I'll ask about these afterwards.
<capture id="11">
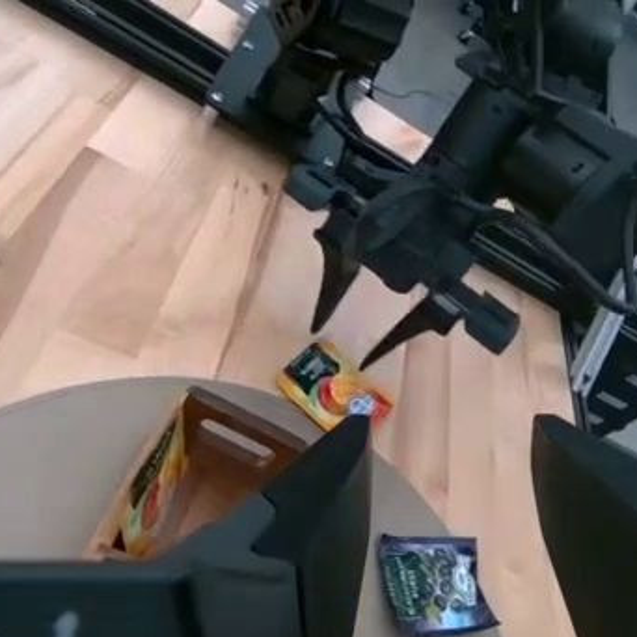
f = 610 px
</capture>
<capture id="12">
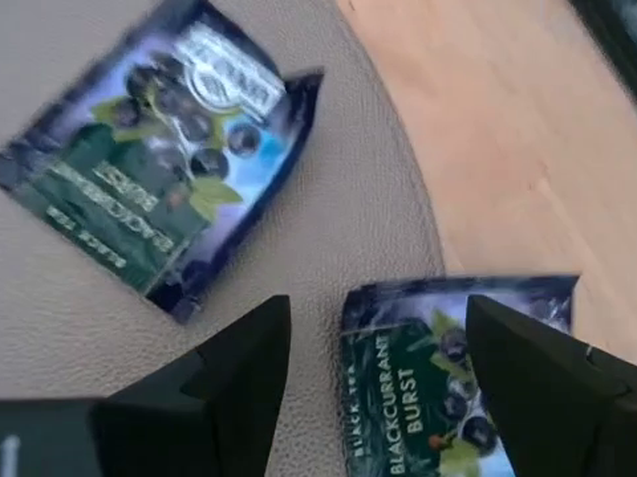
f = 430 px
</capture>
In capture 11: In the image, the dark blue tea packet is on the right.
